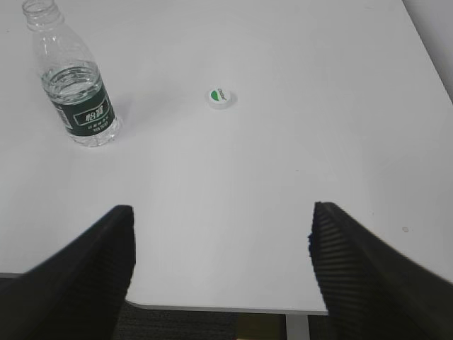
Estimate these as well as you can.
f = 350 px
### How far are the tips of the gripper jaws from the white cap?
Something like 35.6 cm.

### Moving forward 41 cm along where it's aimed, does the hand stay short of the bottle?
no

### Which way is the bottle from the fingertips, left or right, and how far?
About 14.9 cm to the left, I think.

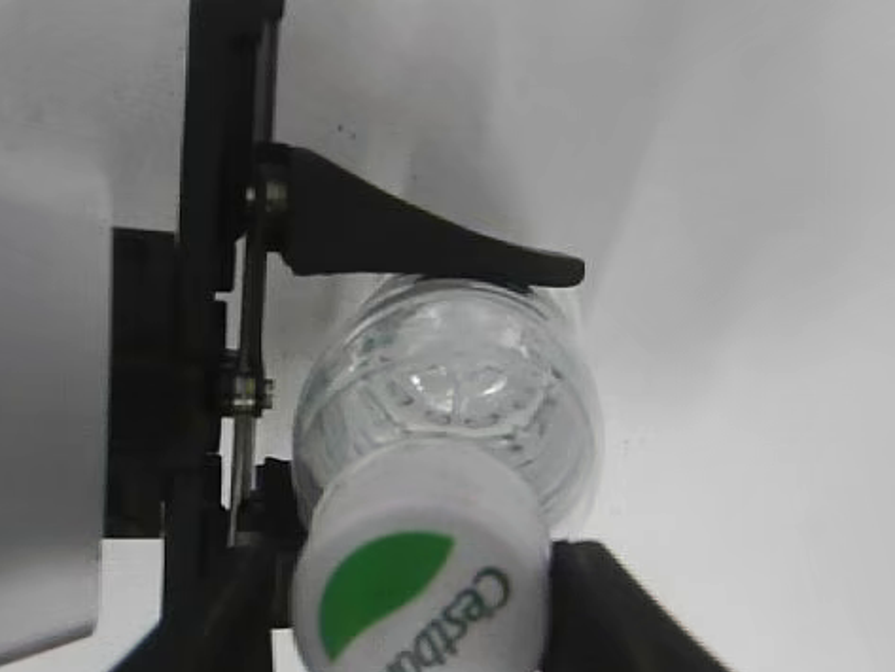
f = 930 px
### How far are the tips of the gripper jaws from the white cap?
Something like 1.4 cm.

### Which way is the bottle from the fingertips, left or right, and how far?
About 0.3 cm to the right, I think.

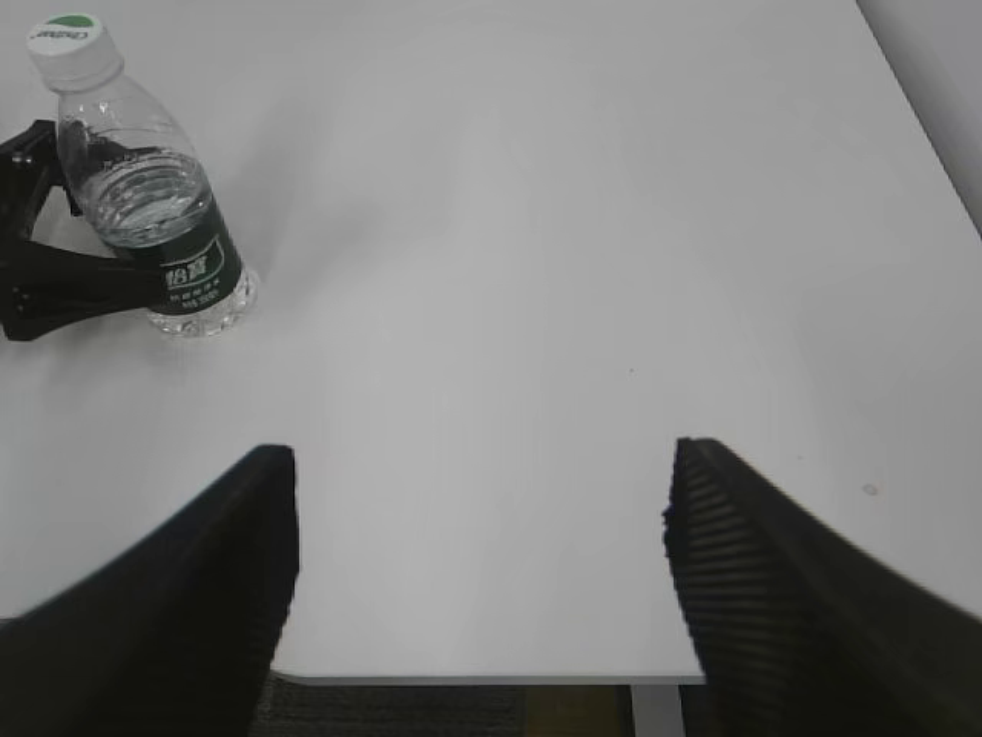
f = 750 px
### How far are the tips of the gripper jaws from the bottle?
Something like 30.0 cm.

### Which way is the white cap from the fingertips, left or right, and how far?
About 16.1 cm to the left, I think.

